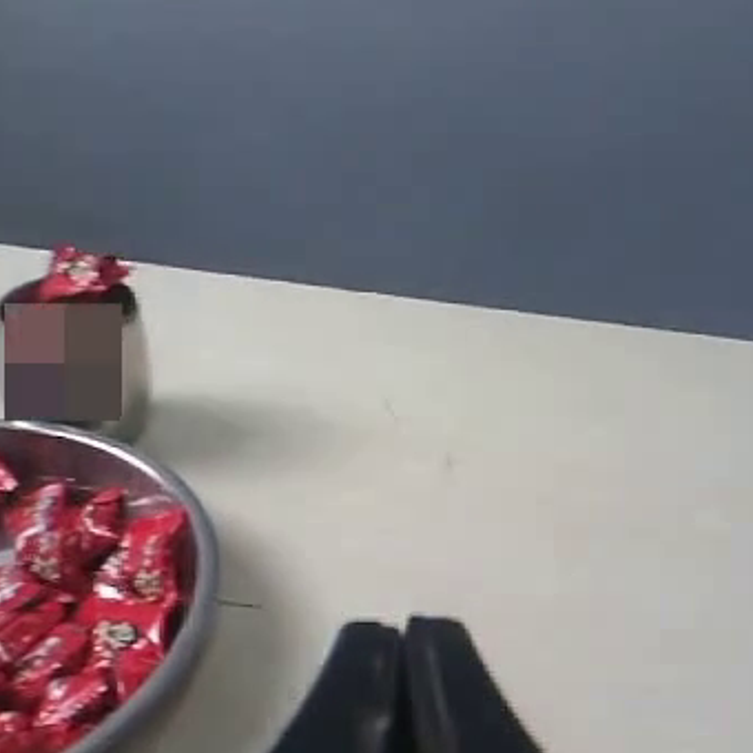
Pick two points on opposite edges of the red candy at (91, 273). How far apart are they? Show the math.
Actual size ≈ 3.9 cm
Edge pixels: (47, 273), (129, 273)
Size in the image = 129 − 47 = 82 px
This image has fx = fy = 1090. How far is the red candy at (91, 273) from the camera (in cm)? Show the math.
Distance from the camera = focal length × actual size / size in the image = 1090 × 3.9 / 82 = 51.8 cm
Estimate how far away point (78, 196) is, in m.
1.006
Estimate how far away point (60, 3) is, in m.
0.912
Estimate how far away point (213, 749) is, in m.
0.407
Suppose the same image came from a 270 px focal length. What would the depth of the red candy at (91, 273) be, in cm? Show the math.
Distance from the camera = focal length × actual size / size in the image = 270 × 3.9 / 82 = 12.8 cm
